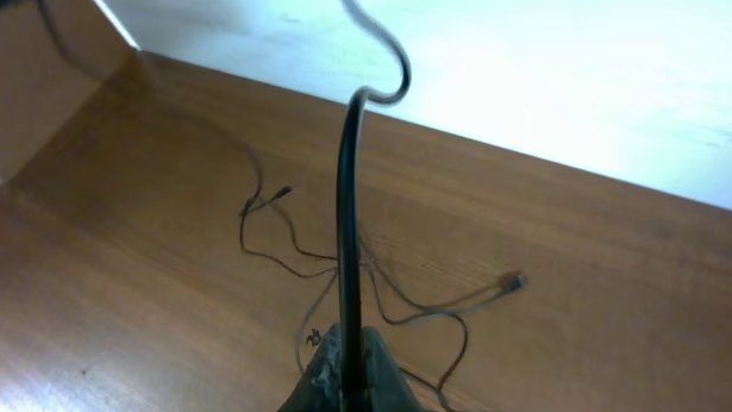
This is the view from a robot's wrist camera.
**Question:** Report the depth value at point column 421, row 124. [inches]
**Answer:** Approximately 27.9 in.

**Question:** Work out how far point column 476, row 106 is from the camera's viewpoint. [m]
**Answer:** About 0.612 m from the camera.

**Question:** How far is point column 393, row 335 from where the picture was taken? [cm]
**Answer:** The camera is 53.9 cm from point column 393, row 335.

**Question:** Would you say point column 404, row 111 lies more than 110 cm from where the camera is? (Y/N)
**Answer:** N

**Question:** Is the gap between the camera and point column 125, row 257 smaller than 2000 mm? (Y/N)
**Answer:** Y

